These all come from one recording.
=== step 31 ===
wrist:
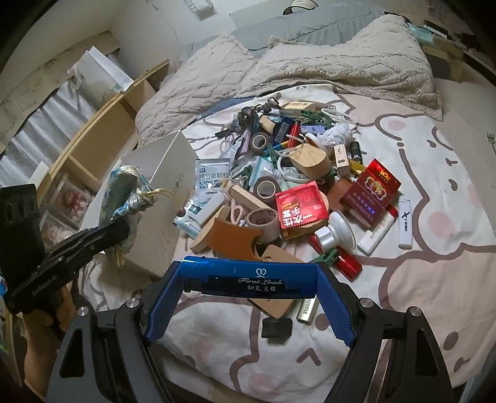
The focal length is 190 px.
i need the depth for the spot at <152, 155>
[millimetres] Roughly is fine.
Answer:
approximately 441mm
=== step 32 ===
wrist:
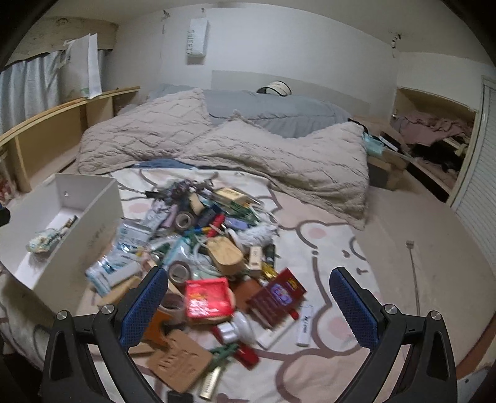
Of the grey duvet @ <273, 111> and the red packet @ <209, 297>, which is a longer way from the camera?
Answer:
the grey duvet
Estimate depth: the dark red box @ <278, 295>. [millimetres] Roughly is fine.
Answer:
approximately 265mm
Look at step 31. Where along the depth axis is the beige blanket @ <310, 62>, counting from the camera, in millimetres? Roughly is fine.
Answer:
approximately 404mm
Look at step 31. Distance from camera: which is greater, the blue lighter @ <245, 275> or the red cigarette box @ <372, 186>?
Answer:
the red cigarette box
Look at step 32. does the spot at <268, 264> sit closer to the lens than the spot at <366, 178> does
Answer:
yes
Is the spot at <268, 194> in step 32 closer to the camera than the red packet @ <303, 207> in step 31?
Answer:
no
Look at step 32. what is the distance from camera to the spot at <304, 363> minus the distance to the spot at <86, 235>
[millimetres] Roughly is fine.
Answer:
approximately -46mm
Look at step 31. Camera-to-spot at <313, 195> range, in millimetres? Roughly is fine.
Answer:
approximately 241mm
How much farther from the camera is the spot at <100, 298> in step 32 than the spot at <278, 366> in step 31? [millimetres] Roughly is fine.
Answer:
58mm
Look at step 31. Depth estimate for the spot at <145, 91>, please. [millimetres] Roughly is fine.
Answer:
approximately 840mm
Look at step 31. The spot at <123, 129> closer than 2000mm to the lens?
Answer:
yes
